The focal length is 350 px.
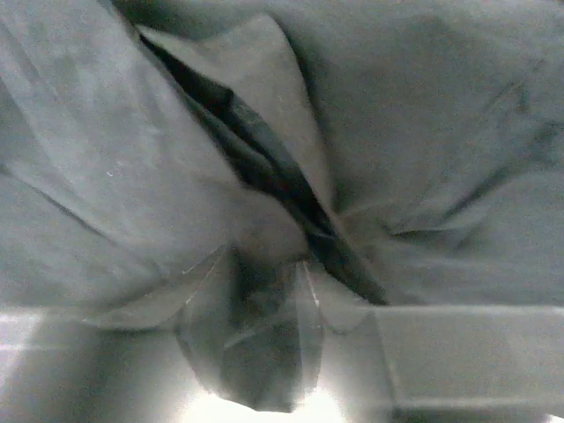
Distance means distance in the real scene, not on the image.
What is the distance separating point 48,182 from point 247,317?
0.12 m

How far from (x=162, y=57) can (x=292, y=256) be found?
0.09m

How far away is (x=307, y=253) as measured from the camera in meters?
0.16

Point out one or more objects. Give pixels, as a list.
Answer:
- trousers (423, 132)

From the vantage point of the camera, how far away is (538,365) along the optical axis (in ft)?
0.10

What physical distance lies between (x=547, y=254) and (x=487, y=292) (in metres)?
0.04

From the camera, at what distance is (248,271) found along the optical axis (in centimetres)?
16.0

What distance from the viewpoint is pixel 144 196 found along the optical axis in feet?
0.51

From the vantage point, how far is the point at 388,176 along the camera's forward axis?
0.15 metres

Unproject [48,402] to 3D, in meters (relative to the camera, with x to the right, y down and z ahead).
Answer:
(-0.030, 0.025, 0.045)

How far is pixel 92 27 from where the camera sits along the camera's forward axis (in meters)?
0.12

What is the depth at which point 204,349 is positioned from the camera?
118 millimetres

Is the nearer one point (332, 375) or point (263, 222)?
point (332, 375)

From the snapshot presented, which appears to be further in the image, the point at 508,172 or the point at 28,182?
the point at 28,182

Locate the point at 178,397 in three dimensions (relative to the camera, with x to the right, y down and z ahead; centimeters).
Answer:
(-2.5, 4.7, 8.8)

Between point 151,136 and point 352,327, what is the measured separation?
0.370 ft

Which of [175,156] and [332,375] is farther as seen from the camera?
[175,156]

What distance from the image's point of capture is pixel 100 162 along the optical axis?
0.505ft
